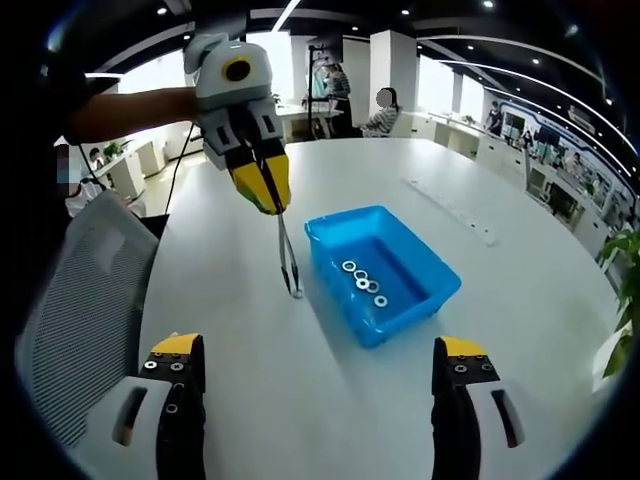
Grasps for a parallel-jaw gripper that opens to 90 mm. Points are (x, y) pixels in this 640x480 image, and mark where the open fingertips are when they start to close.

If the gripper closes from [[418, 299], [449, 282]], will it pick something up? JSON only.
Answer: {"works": false, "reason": "off_balance"}

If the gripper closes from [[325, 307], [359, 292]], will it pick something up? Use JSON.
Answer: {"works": true}

